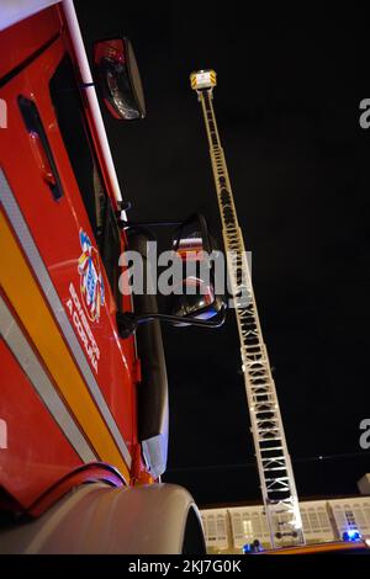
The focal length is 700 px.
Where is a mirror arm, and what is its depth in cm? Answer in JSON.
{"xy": [136, 320], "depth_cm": 256.0}
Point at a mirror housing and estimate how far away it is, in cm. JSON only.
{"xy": [191, 285], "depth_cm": 253.3}
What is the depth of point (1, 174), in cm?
173.6
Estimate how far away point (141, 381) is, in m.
2.913
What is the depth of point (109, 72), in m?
2.365
